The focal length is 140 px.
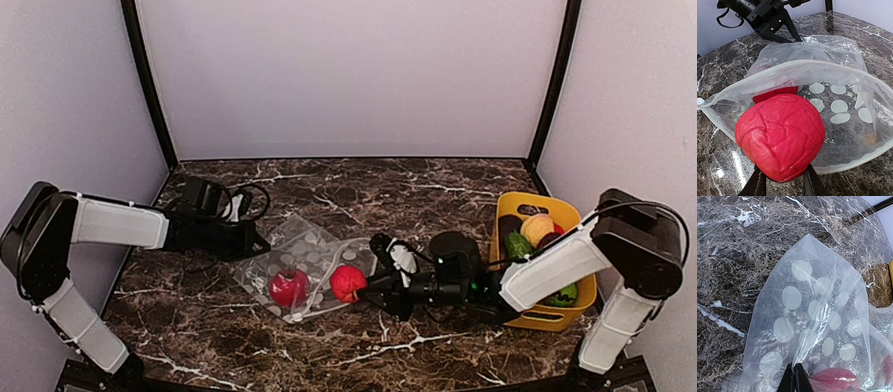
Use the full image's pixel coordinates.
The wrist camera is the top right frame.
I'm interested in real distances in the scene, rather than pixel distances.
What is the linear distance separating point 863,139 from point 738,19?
0.618 m

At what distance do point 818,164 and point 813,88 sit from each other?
0.466 feet

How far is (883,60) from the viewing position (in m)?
0.297

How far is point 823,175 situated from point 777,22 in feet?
0.835

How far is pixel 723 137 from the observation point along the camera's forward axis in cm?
21.3

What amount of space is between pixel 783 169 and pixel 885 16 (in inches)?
24.33

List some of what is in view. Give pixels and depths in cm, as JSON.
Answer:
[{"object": "red fruit", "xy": [780, 141], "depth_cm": 7.8}]

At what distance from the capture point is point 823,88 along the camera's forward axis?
0.848 feet

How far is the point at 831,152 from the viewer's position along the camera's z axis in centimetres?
17.5

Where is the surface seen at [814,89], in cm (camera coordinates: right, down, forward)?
(3.5, -1.6, 26.0)

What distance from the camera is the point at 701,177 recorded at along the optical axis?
0.164 metres

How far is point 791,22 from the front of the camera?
235 millimetres

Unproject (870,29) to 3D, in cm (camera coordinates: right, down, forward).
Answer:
(28.3, -25.0, 42.6)

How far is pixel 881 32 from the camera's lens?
40.8cm

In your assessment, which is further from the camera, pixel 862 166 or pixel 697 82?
pixel 697 82

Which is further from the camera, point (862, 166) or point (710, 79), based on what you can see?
point (710, 79)

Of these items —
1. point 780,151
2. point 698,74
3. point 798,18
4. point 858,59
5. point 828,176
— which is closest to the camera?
point 780,151

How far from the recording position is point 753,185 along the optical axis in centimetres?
6.3
